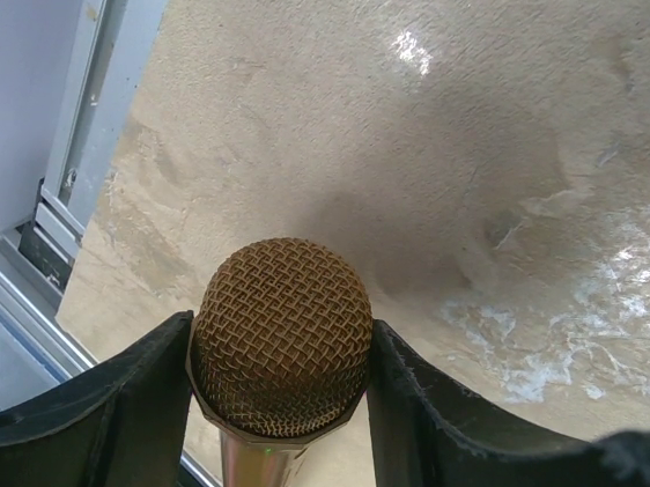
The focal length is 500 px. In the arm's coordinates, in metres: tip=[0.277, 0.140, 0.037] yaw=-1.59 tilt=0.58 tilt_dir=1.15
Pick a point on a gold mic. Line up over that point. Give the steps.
Gold mic: pixel (282, 358)
Where the gripper would land: (281, 326)
Gap right in the picture ~ 0.014 m
Gap up in the picture ~ 0.013 m (measured parallel to the ground, though from here the point appears below the landing spot)
Picture right, in the arm's axes = (cos(yaw), sin(yaw)) = (cos(-1.59), sin(-1.59)) = (-0.019, -1.000)
Picture up, in the arm's axes = (-sin(yaw), cos(yaw)) = (1.000, -0.019)
Move = gap right * picture right + gap up * picture up = 0.014 * (-0.019, -1.000) + 0.013 * (1.000, -0.019) = (0.013, -0.014) m
Goal = tip + move = (0.277, 0.140) + (0.013, -0.014) = (0.290, 0.126) m
Distance to move = sqrt(0.013**2 + (-0.014)**2) = 0.019 m
Lined up already (within 0.02 m)? 0.019 < 0.02, so yes
